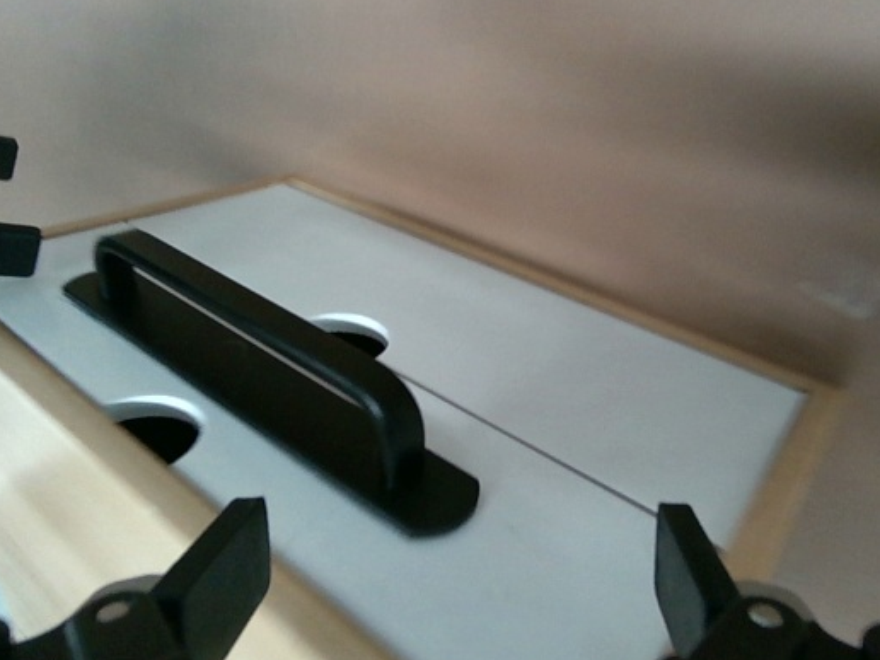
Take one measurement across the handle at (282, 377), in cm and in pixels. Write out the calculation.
Physical size ≈ 3.8 cm
Endpoints: (252, 423), (315, 328)
Size in pixels = sqrt((315 - 252)^2 + (423 - 328)^2) = 114 px
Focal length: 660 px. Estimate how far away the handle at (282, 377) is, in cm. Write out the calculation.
Distance = focal length * physical size / size in pixels = 660 * 3.8 / 114 = 22.0 cm
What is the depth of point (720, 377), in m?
0.266
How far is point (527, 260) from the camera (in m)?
0.337
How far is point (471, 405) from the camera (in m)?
0.243
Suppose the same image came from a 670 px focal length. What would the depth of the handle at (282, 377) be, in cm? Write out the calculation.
Distance = focal length * physical size / size in pixels = 670 * 3.8 / 114 = 22.3 cm
